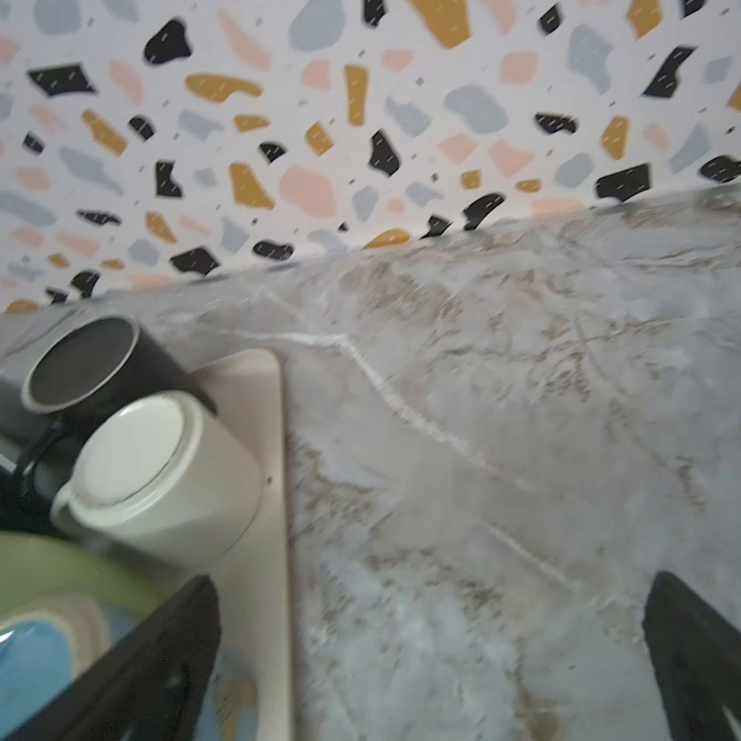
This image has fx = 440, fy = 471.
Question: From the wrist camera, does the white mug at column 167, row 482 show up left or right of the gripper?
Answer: Left.

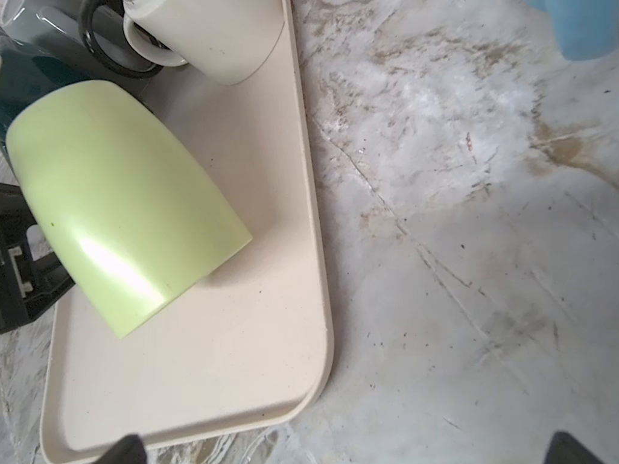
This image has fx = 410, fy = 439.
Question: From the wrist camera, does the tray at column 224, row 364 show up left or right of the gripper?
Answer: Left.

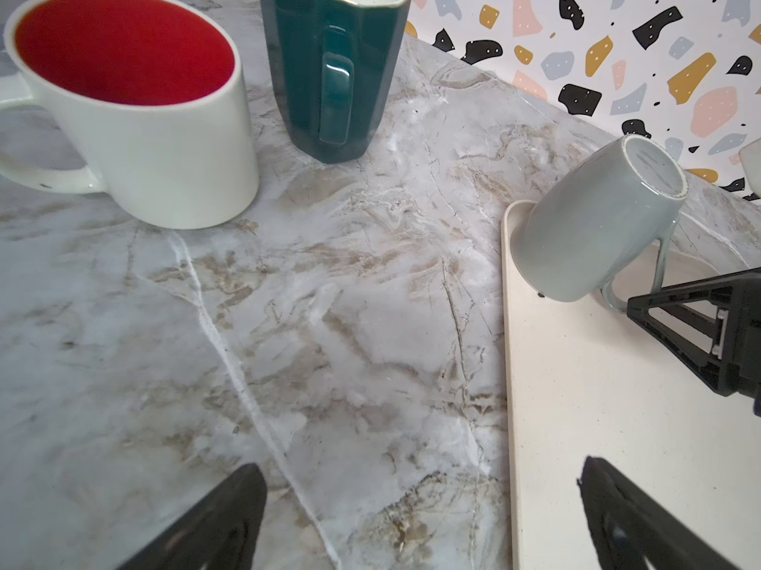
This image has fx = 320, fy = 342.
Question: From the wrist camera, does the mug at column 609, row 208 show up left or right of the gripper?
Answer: Right.

